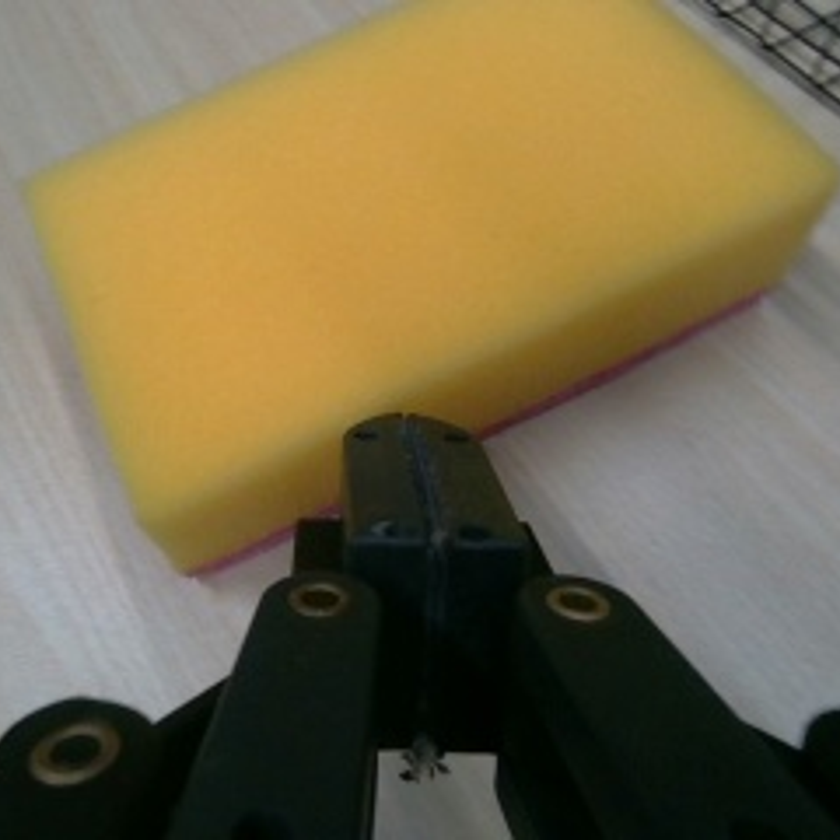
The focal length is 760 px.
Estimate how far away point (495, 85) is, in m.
0.125
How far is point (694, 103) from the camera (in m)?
0.117
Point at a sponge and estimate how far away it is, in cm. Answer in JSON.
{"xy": [449, 211], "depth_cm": 11.7}
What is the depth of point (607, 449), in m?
0.125
